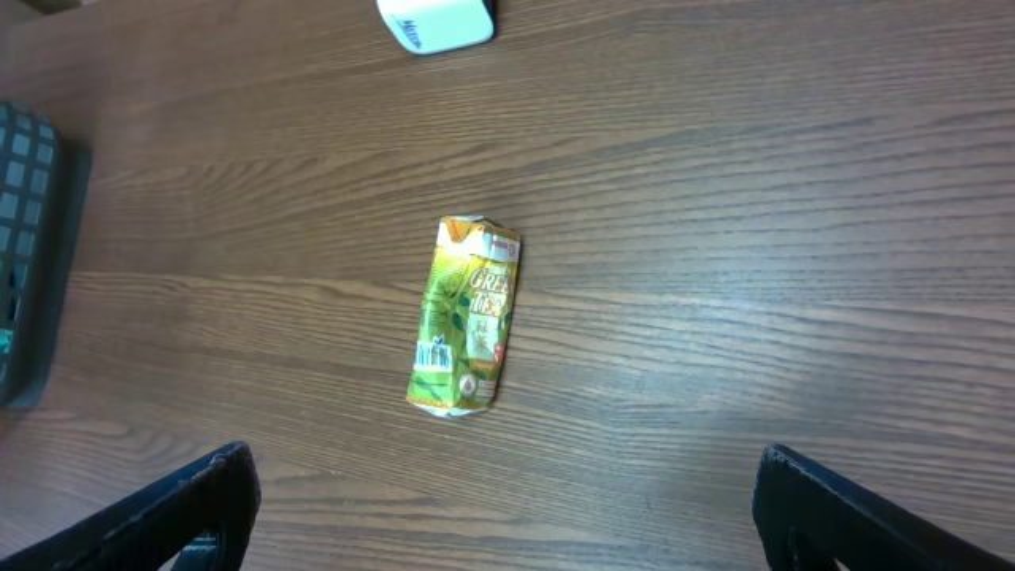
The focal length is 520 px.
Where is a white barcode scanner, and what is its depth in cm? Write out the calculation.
Pixel: (435, 26)
Opposite edges: (389, 27), (494, 27)
Size in pixels = 494 - 389 = 105 px
True size ≈ 8.9 cm
Distance from the camera = focal length * true size / size in pixels = 520 * 8.9 / 105 = 44.1 cm
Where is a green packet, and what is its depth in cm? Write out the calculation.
Pixel: (473, 270)
Opposite edges: (449, 415), (481, 218)
Size in pixels = sqrt((481 - 449)^2 + (415 - 218)^2) = 200 px
True size ≈ 13.3 cm
Distance from the camera = focal length * true size / size in pixels = 520 * 13.3 / 200 = 34.6 cm
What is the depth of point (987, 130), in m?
0.299
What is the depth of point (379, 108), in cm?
47.7
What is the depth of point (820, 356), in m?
0.310
